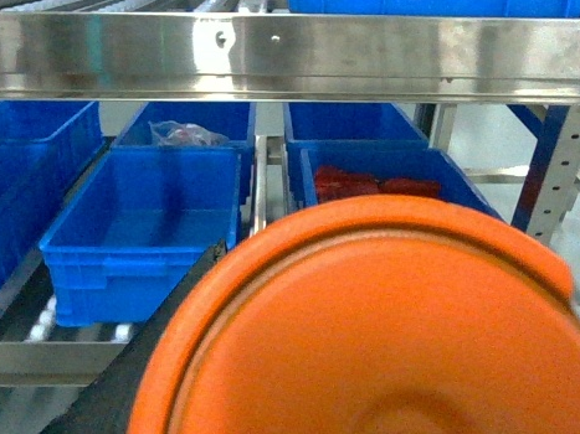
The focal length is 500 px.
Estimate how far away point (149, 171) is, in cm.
120.1
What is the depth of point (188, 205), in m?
1.23
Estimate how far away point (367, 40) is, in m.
0.54
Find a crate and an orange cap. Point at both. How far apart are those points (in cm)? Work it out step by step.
Crate: pixel (152, 207), depth ~ 122.7 cm
Orange cap: pixel (391, 285), depth ~ 11.1 cm
Gap in the image plane ~ 34.0 cm
Depth gap = 122.7 - 11.1 = 111.6 cm
Straight-line distance = sqrt(gap in the image plane**2 + depth gap**2) = sqrt(34.0**2 + 111.6**2) = 116.7 cm
